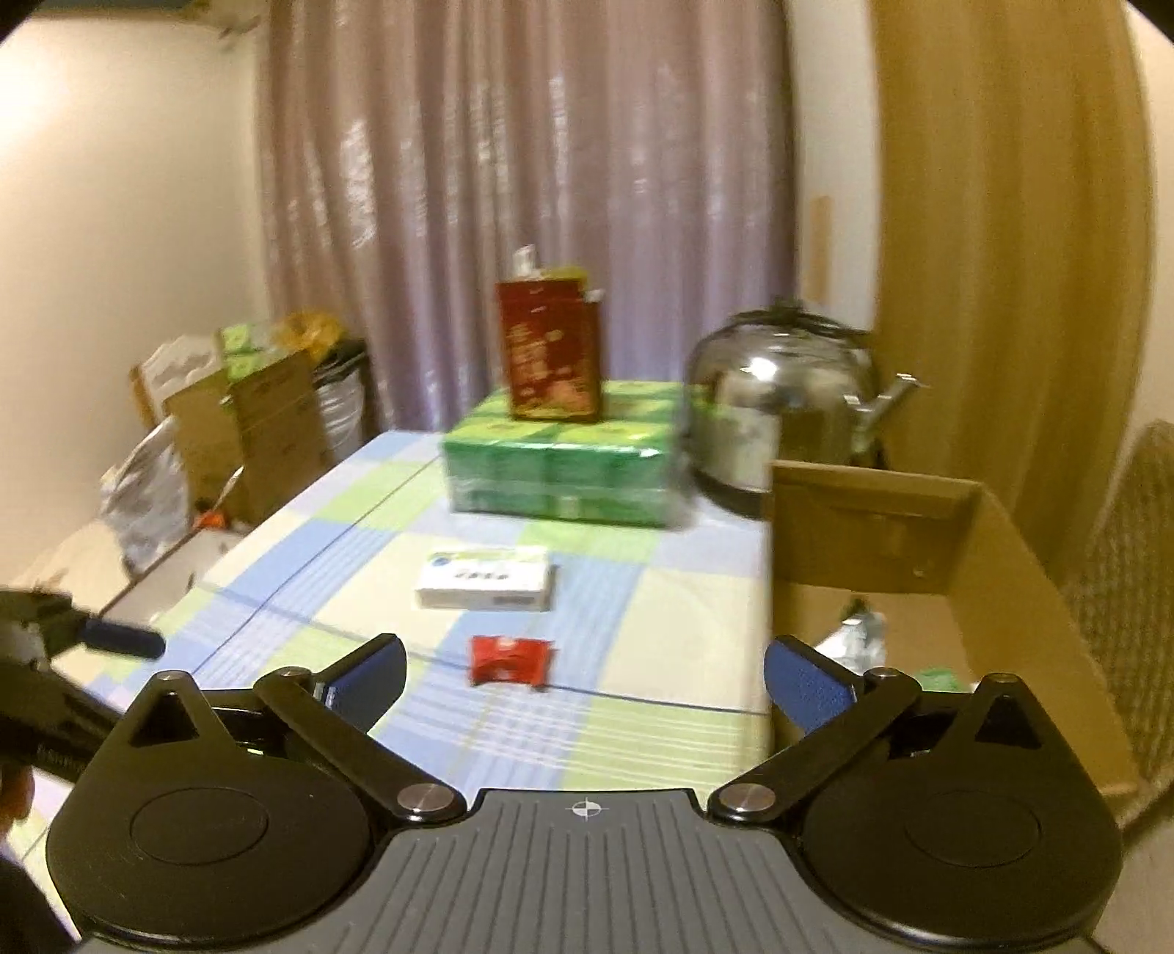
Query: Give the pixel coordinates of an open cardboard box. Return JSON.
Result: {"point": [1028, 588]}
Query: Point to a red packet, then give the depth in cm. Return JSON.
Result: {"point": [508, 658], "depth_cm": 41.4}
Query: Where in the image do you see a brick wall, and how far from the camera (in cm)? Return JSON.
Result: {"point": null, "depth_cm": null}
